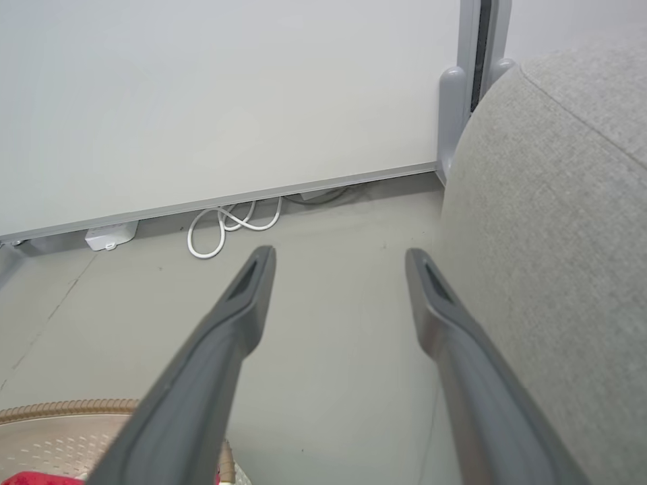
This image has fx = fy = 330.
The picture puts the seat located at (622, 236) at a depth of 11.6 centimeters.
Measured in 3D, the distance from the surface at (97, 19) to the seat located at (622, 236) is 60.8 centimeters.
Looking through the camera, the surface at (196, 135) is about 55.5 centimeters away.
